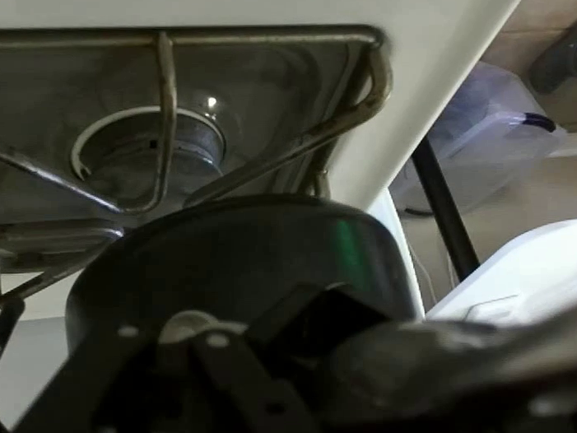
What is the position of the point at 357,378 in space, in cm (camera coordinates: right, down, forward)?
(1.2, 2.9, 11.0)

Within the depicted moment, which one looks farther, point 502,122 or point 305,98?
point 502,122

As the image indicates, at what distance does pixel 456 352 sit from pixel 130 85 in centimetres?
21.8

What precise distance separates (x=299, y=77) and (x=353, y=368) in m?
0.215

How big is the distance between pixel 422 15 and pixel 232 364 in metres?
0.221

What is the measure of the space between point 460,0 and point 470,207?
5.976 ft

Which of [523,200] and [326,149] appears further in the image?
[523,200]

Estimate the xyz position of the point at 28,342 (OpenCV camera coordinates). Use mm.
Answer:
(-216, 104, 475)

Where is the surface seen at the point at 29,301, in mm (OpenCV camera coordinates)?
(-192, 63, 426)

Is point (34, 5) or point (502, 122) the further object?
point (502, 122)

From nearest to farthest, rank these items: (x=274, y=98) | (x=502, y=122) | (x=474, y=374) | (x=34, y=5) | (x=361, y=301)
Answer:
1. (x=474, y=374)
2. (x=361, y=301)
3. (x=34, y=5)
4. (x=274, y=98)
5. (x=502, y=122)

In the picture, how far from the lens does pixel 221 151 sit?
347 millimetres

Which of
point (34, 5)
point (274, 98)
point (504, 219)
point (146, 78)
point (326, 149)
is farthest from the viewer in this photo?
point (504, 219)

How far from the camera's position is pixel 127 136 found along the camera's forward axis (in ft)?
1.037

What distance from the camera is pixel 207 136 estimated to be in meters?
0.332

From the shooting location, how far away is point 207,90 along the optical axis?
0.299 meters

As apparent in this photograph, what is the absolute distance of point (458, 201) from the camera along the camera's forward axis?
196.7cm

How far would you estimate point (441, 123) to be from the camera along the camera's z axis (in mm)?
1754

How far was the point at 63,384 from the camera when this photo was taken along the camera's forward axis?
0.102 m

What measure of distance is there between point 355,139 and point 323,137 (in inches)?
2.75

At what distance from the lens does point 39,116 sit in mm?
287

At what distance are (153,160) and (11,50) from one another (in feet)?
0.314

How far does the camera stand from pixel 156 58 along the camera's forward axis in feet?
0.835
